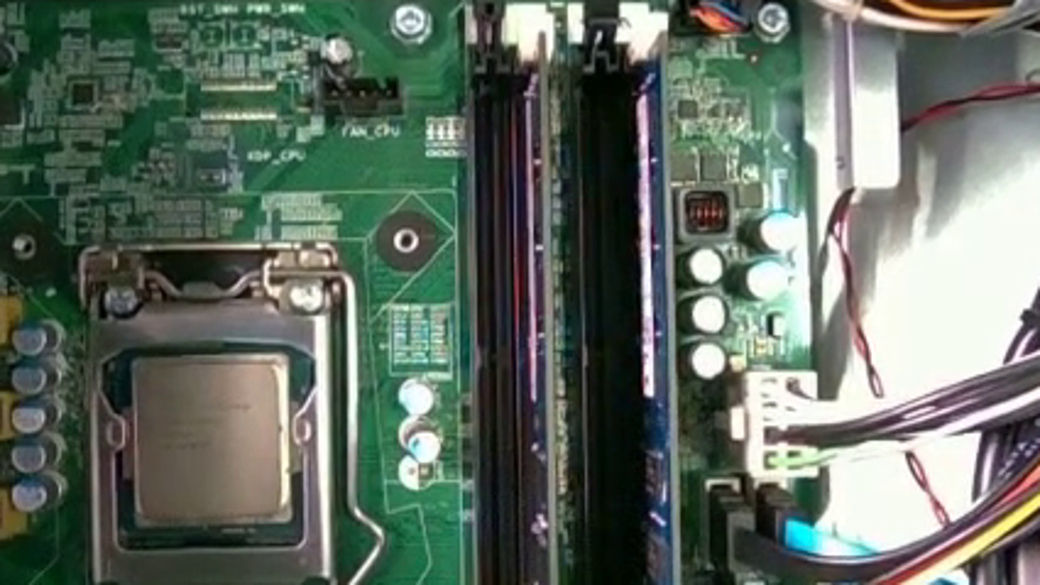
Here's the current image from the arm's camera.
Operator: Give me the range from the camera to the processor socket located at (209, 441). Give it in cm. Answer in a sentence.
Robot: In this image, the depth of the processor socket located at (209, 441) is roughly 18.4 centimeters.
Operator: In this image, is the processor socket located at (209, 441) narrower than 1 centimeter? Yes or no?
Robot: no
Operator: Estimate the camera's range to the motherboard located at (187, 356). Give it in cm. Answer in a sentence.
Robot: From the look of it, the motherboard located at (187, 356) is 18.5 centimeters from the camera.
